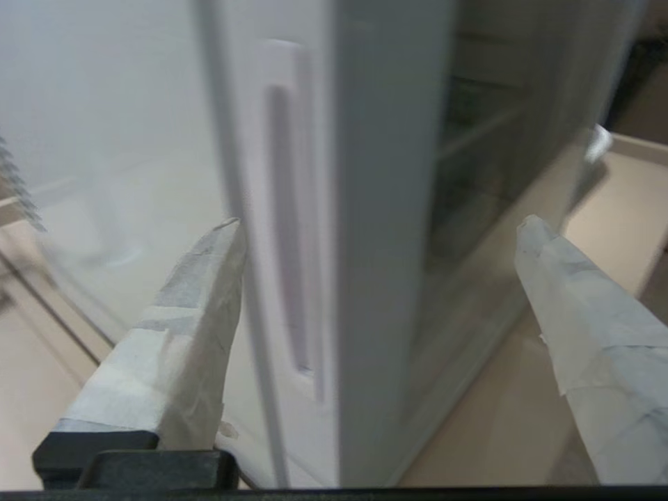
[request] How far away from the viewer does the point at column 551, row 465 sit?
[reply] 13.8 in
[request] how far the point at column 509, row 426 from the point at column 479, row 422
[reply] 1.0 in
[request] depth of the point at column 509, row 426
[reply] 14.9 in
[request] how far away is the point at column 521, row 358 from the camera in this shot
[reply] 17.1 in
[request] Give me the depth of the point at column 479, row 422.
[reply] 15.0 in
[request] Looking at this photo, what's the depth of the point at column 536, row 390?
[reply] 16.0 in
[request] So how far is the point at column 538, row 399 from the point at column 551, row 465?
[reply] 2.4 in
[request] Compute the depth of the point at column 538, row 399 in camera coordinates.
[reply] 15.7 in
